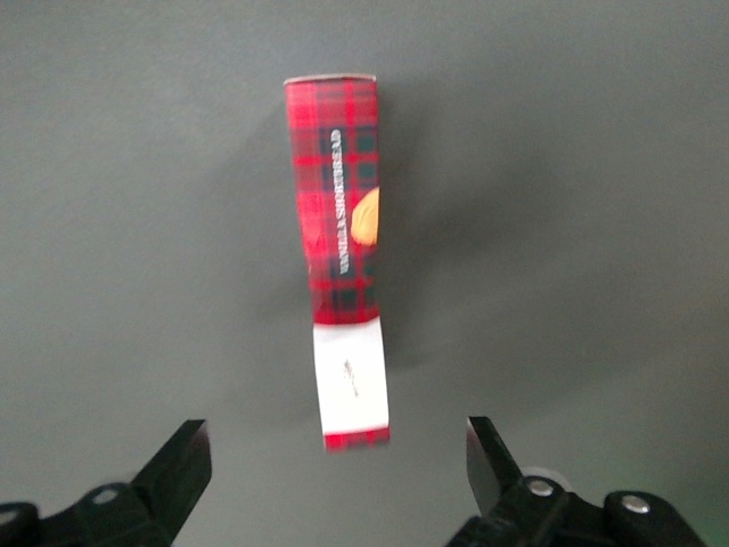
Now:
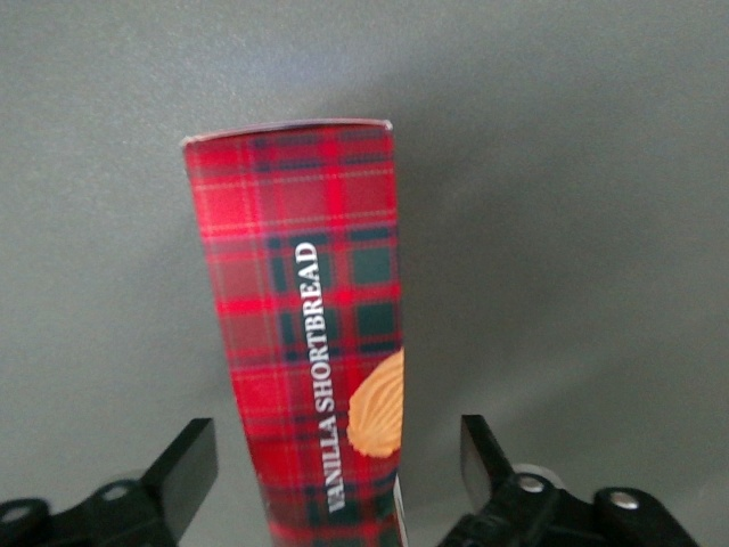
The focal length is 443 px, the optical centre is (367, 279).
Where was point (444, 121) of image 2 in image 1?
[411, 83]
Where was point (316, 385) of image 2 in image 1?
[336, 204]
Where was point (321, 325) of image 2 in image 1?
[341, 173]
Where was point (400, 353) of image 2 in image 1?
[377, 192]
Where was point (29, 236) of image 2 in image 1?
[146, 148]
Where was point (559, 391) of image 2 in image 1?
[485, 271]
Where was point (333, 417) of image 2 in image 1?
[344, 221]
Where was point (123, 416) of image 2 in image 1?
[196, 275]
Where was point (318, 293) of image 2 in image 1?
[340, 156]
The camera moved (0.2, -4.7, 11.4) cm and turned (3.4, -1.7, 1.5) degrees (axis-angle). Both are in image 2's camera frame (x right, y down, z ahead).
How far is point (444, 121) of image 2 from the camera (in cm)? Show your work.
Same point in image 1: (411, 83)
Lens distortion: small
With the camera's turn undone = (411, 83) rotated by (-3.4, 1.7, -1.5) degrees = (418, 112)
Shift in x = 418 − 444 = -26 px
Pixels from centre = 418 − 367 = 51 px
Depth = (focal length × move right − pixels from centre × move ahead) / shift = (443 × 0.2 − 51 × 11.4) / (-26) = (88.6 − 581.4) / (-26) = -492.8 / (-26) = 19.0 cm
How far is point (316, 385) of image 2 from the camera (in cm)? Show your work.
Same point in image 1: (336, 204)
Lens distortion: small
With the camera's turn undone = (336, 204) rotated by (-3.4, 1.7, -1.5) degrees = (348, 232)
Shift in y = 232 − 385 = -153 px
Pixels from centre = 232 − 279 = -47 px
Depth = (focal length × move down − pixels from centre × move ahead) / shift = (443 × (-4.7) − (-47) × 11.4) / (-153) = (-2082.1 − (-535.8)) / (-153) = -1546.3 / (-153) = 10.1 cm
